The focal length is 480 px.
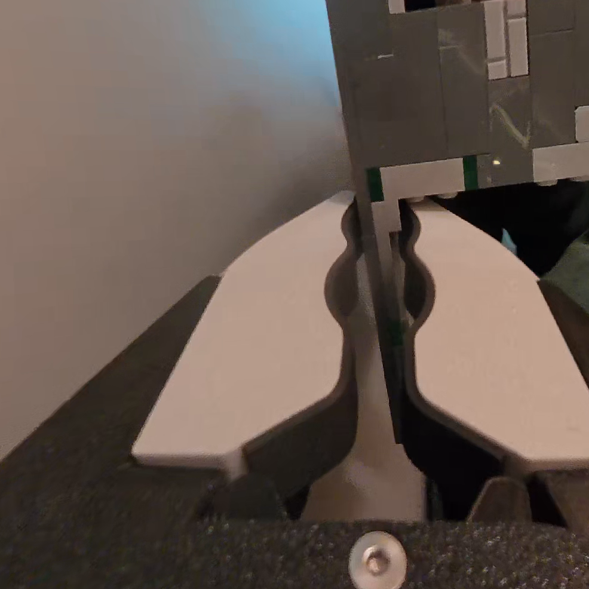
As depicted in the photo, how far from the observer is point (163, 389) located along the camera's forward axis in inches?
3.10

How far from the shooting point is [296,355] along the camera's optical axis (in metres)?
0.08

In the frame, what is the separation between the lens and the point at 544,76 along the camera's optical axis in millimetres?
87

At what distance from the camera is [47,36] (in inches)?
6.59

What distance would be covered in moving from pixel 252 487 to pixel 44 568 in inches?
0.87

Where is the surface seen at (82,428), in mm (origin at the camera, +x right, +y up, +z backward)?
(-27, -17, -75)

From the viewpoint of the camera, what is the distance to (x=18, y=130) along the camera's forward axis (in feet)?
0.50

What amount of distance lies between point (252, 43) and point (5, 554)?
243 mm

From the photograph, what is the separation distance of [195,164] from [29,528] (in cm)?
15.2

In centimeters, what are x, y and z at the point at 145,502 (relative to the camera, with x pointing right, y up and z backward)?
(-1.6, -2.4, -6.6)

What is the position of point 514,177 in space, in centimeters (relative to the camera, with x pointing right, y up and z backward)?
(5.0, 2.6, -9.8)

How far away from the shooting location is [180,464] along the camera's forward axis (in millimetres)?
69

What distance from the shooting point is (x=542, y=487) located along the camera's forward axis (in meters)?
0.06

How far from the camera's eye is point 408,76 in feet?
0.31

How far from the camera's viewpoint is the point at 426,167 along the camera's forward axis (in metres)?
0.10
